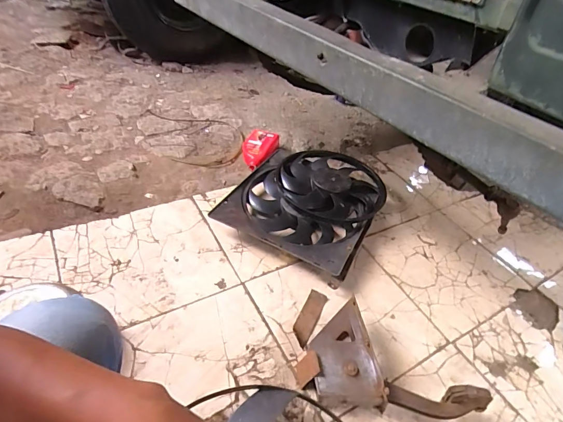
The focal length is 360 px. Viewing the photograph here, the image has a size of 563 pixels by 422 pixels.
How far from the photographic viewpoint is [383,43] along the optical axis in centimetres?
101.2

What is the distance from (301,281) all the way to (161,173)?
611 mm

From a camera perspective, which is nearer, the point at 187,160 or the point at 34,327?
the point at 34,327

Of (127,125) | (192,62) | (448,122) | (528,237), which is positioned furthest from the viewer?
(192,62)

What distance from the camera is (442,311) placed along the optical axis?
971 millimetres

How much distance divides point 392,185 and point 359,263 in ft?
1.501

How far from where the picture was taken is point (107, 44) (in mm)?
1726

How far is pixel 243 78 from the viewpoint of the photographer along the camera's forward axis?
1861 mm

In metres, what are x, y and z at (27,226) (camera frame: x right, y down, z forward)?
(-0.653, 0.041, 0.969)

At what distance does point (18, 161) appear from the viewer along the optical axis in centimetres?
111.1

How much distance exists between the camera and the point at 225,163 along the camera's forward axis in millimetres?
1333

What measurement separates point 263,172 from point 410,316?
0.651 m

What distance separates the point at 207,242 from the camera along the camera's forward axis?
40.97 inches

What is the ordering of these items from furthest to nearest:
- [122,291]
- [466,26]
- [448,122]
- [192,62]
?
[192,62] > [122,291] > [466,26] > [448,122]

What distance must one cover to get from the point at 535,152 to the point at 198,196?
92.5 cm

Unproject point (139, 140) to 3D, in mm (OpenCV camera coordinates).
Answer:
(-509, -253, 1325)

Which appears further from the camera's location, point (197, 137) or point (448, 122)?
point (197, 137)

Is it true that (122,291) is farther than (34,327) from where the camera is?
Yes

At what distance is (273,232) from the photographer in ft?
3.545

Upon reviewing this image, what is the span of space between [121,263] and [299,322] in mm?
479

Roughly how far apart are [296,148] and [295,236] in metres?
0.483

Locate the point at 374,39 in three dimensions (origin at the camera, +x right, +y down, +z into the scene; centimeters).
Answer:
(27.0, -49.7, 102.8)

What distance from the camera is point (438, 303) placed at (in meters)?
0.989
